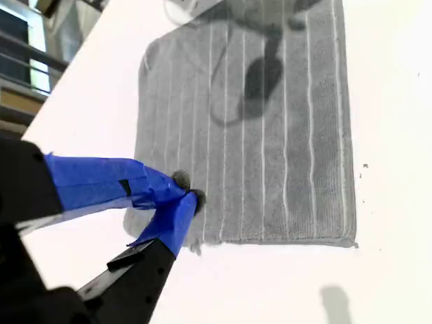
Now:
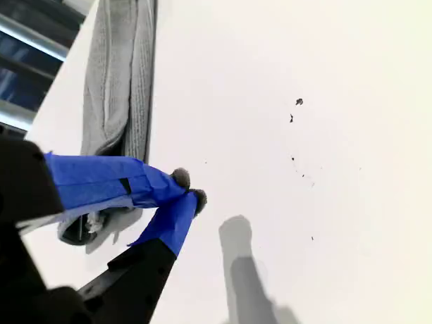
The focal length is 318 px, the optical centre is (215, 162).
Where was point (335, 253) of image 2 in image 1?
[406, 271]
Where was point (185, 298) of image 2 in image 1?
[298, 290]
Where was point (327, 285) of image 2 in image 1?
[401, 287]
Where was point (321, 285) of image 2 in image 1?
[397, 287]
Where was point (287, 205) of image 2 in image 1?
[373, 241]
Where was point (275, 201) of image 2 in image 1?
[364, 238]
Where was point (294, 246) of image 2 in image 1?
[379, 265]
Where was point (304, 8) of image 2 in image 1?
[375, 110]
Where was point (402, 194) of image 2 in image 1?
out of view
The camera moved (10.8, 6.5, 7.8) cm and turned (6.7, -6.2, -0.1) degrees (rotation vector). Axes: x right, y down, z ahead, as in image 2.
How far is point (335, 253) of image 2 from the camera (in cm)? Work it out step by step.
Match in image 1: (406, 271)
Lens distortion: small
Without the rotation = (406, 271) rotated by (-6.7, 6.2, 0.1) degrees = (468, 326)
Shift in x = 468 - 335 = 133 px
Pixels from centre = 468 - 215 = 253 px
Depth = (focal length * move right - pixels from centre * move ahead) / shift = (318 * 10.8 - 253 * 7.8) / 133 = (3434.4 - 1973.4) / 133 = 1461 / 133 = 11.0 cm
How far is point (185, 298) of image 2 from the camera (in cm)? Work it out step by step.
Match in image 1: (298, 290)
Lens distortion: small
Without the rotation = (298, 290) rotated by (-6.7, 6.2, 0.1) degrees = (342, 342)
Shift in x = 342 - 185 = 157 px
Pixels from centre = 342 - 215 = 127 px
Depth = (focal length * move right - pixels from centre * move ahead) / shift = (318 * 10.8 - 127 * 7.8) / 157 = (3434.4 - 990.6) / 157 = 2443.8 / 157 = 15.6 cm
